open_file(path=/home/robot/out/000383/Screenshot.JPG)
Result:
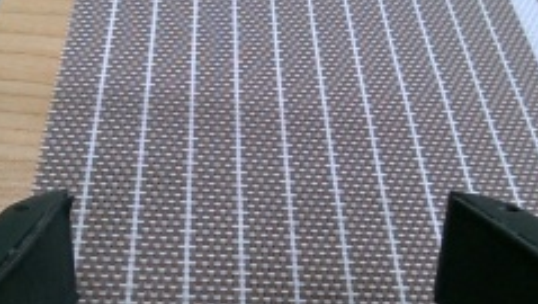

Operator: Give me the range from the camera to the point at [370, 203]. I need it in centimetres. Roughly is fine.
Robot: about 13cm
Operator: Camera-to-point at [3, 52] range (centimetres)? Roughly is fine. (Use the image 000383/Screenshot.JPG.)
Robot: about 13cm
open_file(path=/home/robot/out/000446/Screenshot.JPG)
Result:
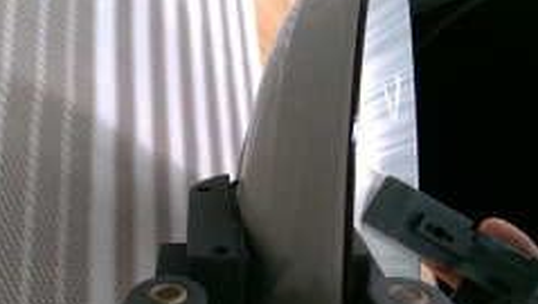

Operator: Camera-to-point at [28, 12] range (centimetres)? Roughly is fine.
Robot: about 17cm
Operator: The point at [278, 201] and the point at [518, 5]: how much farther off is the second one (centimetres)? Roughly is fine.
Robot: about 148cm
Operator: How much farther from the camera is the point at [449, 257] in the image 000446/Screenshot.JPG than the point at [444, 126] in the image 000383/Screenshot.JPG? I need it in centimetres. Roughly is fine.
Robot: 6cm
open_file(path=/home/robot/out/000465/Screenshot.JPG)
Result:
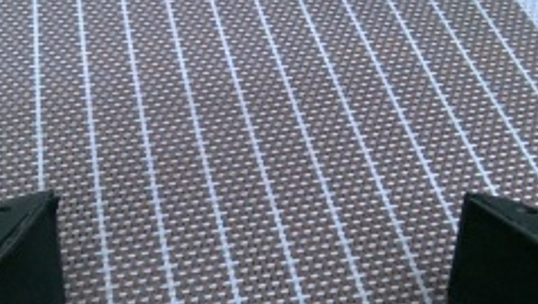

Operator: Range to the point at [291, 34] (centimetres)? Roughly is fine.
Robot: about 14cm
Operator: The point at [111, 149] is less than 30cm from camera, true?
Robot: yes
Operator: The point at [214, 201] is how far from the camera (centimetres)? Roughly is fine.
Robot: about 11cm
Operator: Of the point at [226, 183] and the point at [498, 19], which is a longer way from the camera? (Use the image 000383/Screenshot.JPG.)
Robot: the point at [498, 19]
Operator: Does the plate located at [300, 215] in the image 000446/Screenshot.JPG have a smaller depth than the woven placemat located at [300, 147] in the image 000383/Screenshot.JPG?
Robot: yes
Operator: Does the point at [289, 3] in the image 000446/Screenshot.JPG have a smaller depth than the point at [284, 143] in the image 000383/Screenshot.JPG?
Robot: no
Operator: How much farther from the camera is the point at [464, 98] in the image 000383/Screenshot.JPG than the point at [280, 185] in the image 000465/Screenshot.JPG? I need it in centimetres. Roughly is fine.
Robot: 5cm
